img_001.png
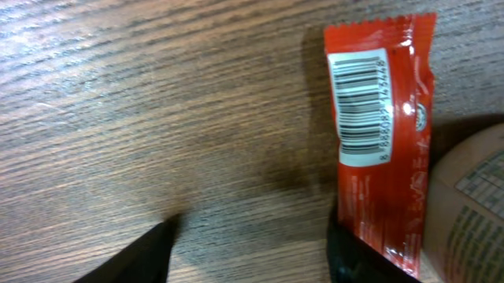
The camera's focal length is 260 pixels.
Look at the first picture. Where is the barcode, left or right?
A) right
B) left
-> A
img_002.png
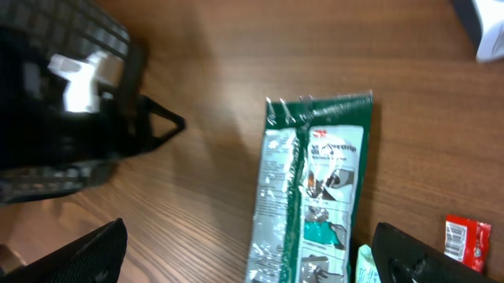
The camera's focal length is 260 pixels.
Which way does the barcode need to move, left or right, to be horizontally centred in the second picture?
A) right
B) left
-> B
